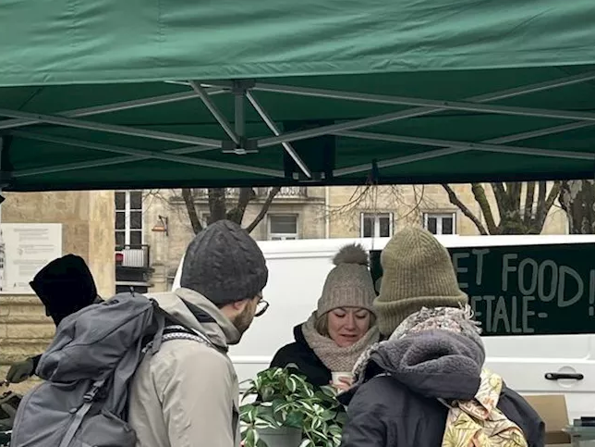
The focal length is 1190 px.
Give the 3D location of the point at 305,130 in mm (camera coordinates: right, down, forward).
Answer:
(36, -418, 5370)

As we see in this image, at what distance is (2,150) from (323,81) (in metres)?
2.55

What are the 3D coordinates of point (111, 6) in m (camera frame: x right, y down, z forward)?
(-0.53, -0.61, 3.42)

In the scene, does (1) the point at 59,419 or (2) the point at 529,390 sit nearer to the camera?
(1) the point at 59,419

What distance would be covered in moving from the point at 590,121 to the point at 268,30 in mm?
1884

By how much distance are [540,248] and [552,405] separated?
5.30 ft

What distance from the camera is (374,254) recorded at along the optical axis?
6.83 metres

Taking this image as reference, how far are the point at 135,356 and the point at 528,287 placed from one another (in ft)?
13.1

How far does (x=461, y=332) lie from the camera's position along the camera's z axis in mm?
2730

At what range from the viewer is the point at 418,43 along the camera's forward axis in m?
3.31

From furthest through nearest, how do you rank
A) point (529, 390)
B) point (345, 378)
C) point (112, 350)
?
point (529, 390)
point (345, 378)
point (112, 350)

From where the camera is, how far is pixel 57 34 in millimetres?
3442

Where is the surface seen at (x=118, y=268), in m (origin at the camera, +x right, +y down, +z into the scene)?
(-6.12, 1.56, 40.84)

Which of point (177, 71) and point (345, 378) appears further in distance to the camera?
point (345, 378)

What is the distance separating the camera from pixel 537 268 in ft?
20.9

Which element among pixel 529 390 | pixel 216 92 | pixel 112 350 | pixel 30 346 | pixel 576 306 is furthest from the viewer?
pixel 30 346

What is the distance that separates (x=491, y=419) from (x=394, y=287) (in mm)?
497

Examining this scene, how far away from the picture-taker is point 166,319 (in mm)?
2801

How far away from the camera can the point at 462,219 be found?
128 feet

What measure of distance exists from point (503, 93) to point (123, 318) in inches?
90.4

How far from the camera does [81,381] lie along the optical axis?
8.91 ft

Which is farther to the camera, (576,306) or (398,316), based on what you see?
(576,306)

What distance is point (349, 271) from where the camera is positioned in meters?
4.81
